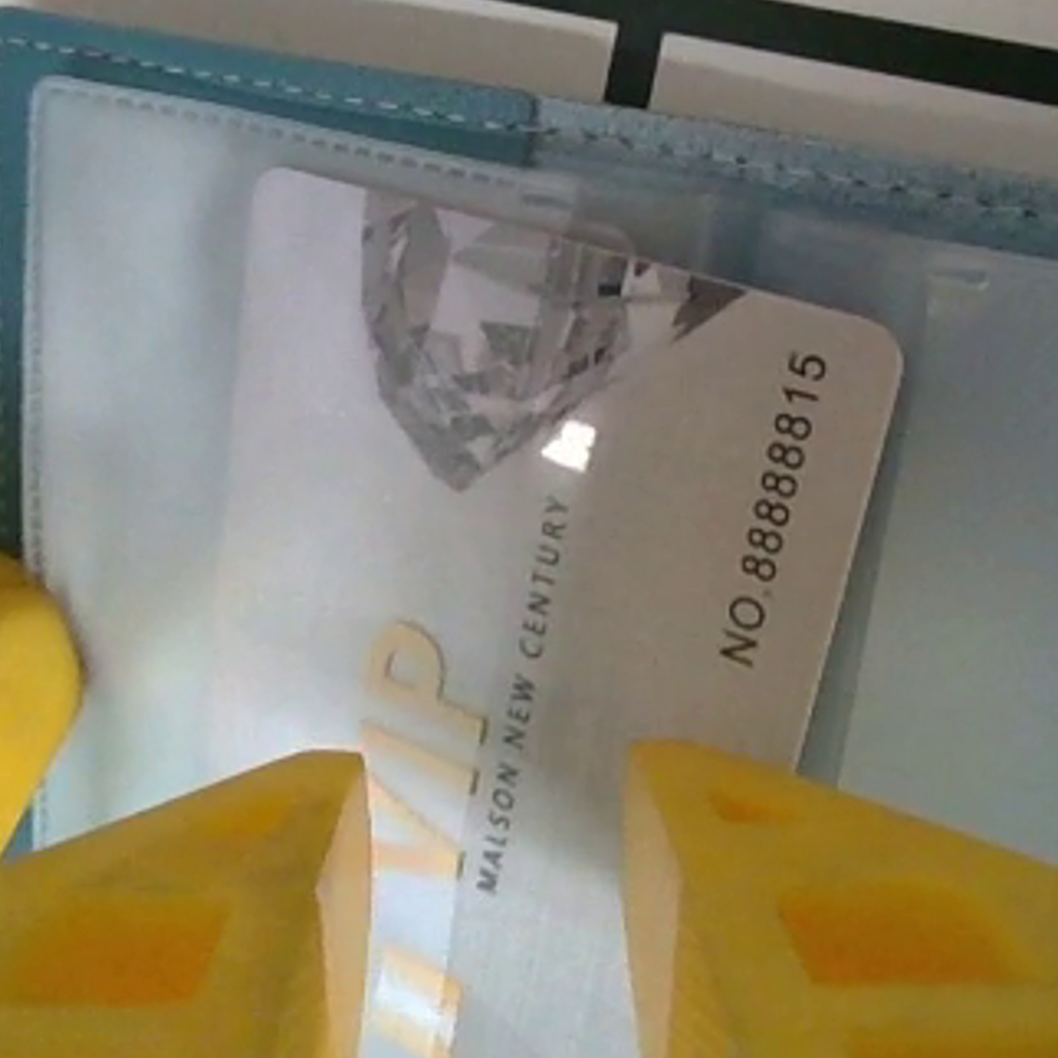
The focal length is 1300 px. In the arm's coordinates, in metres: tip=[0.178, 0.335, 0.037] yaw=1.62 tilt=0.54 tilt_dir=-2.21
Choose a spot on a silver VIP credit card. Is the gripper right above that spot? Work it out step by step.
Silver VIP credit card: pixel (560, 491)
Spot straight below the gripper: (571, 728)
Gap right in the image ≈ -0.001 m
Gap up in the image ≈ 0.020 m
Image right, in the arm's axes = (cos(yaw), sin(yaw)) = (cos(1.62), sin(1.62)) = (-0.049, 0.999)
Image up, in the arm's axes = (-sin(yaw), cos(yaw)) = (-0.999, -0.049)
Move = gap right * image right + gap up * image up = -0.001 * (-0.049, 0.999) + 0.020 * (-0.999, -0.049) = (-0.020, -0.002) m
Goal = tip + move = (0.178, 0.335) + (-0.020, -0.002) = (0.158, 0.333) m
Distance to move = sqrt((-0.020)^2 + (-0.002)^2) = 0.02010 m
Lined up (within 0.02 m)? 0.02010 >= 0.02, so no
